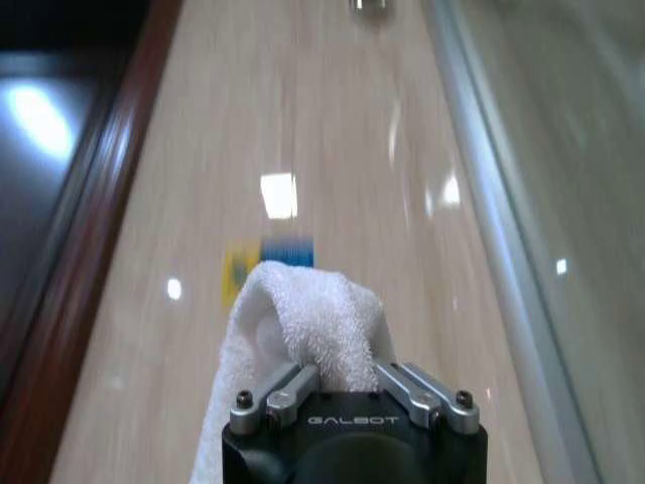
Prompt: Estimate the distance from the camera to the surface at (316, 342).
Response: The depth is 0.183 meters.

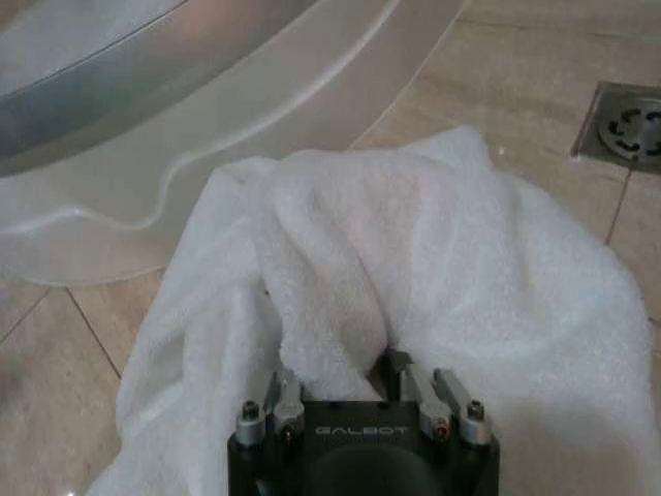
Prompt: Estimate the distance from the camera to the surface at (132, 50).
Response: The depth is 0.340 meters.

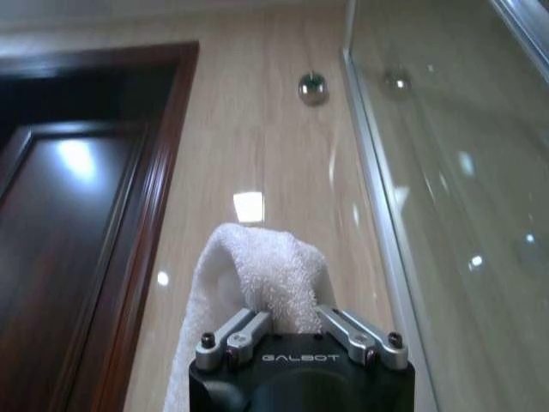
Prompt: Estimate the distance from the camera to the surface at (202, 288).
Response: The depth is 0.225 meters.

